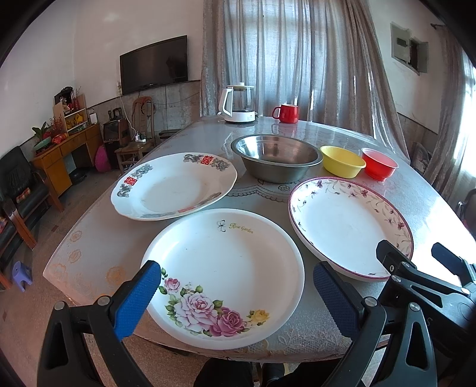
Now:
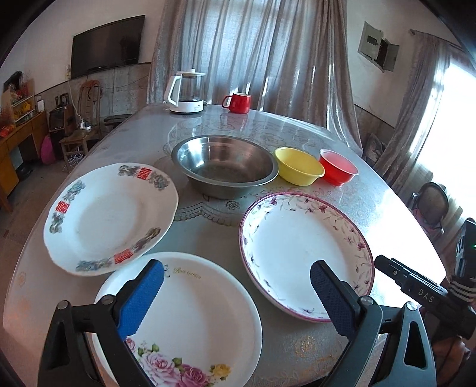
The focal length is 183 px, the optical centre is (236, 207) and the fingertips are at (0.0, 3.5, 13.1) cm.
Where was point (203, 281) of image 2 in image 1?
[255, 235]
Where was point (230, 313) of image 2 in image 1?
[278, 262]
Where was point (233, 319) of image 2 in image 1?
[280, 268]
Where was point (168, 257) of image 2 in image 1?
[226, 212]
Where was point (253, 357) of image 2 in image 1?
[291, 306]
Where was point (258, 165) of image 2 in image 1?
[305, 158]
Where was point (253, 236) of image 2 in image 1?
[301, 208]
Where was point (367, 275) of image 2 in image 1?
[407, 249]
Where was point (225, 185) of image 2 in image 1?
[276, 164]
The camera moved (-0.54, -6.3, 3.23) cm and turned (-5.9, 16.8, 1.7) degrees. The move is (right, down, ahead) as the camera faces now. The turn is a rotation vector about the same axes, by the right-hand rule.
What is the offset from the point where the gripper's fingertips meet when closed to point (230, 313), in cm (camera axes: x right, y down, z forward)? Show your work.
In image 1: (278, 262)
Lens distortion: too large to triangulate
Depth ≈ 15.1 cm
Right of the camera ≈ -0.6 cm
Down from the camera ≈ 9.8 cm
Offset = (right, down, depth) - fingertips = (-0.6, 9.8, 15.1) - (0.0, 3.5, 13.1) = (-0.6, 6.3, 2.0) cm
Between the fingers? no
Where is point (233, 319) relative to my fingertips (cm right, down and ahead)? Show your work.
In image 1: (280, 268)
Lens distortion: too large to triangulate
Depth ≈ 14.7 cm
Right of the camera ≈ -0.2 cm
Down from the camera ≈ 10.4 cm
Offset = (right, down, depth) - fingertips = (-0.2, 10.4, 14.7) - (0.0, 3.5, 13.1) = (-0.2, 6.9, 1.6) cm
Between the fingers? no
